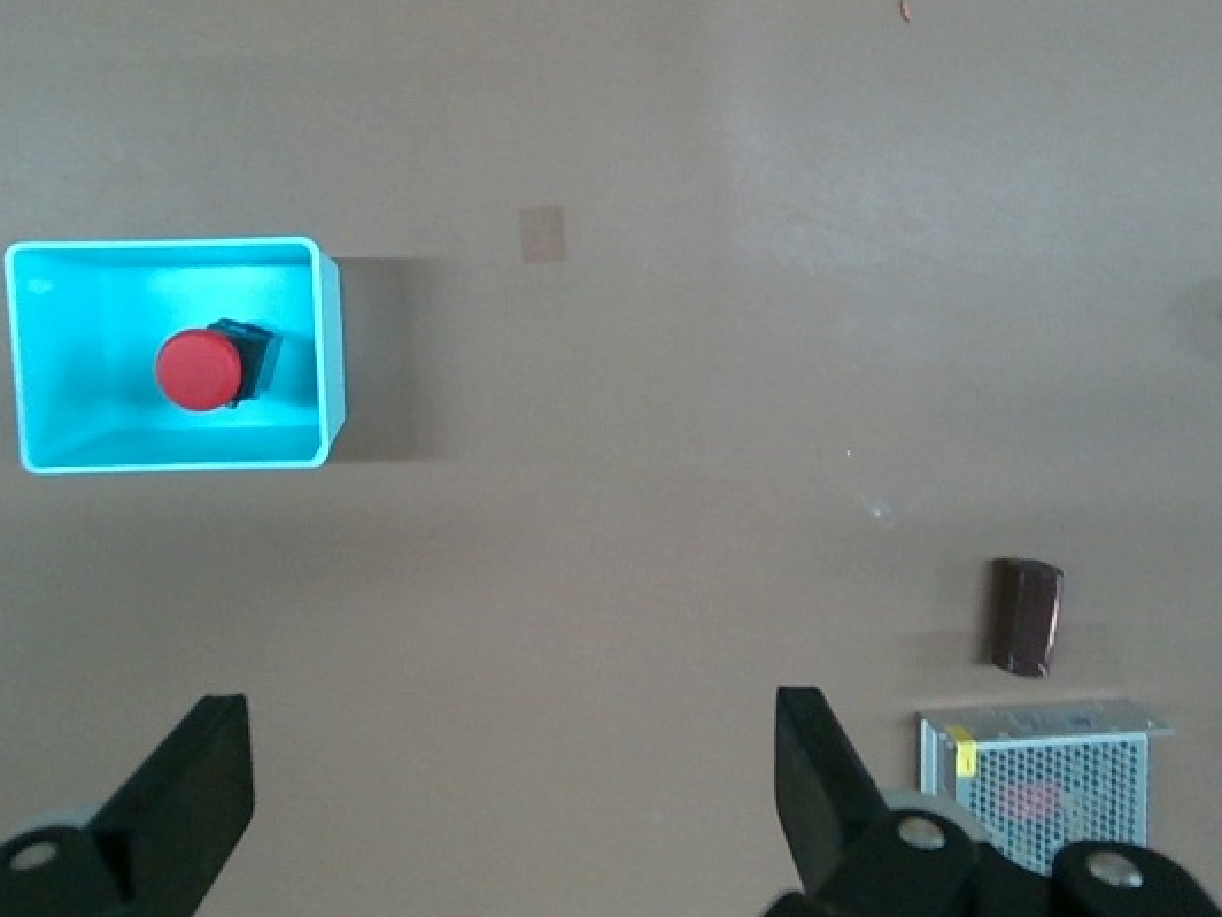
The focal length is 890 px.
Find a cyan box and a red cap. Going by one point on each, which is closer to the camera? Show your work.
Cyan box: at (95, 309), depth ≈ 46.7 cm
Red cap: at (196, 366), depth ≈ 40.6 cm
Comparison: 40.6 < 46.7
Closer to the camera: red cap
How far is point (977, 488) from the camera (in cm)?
50.7
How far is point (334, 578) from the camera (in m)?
0.50
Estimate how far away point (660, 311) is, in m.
0.49
